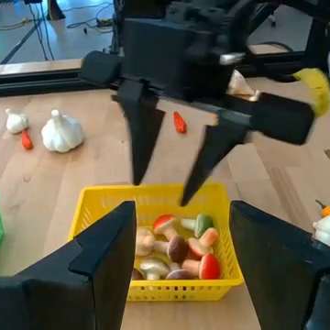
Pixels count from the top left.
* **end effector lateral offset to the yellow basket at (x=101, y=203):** 7 cm to the left
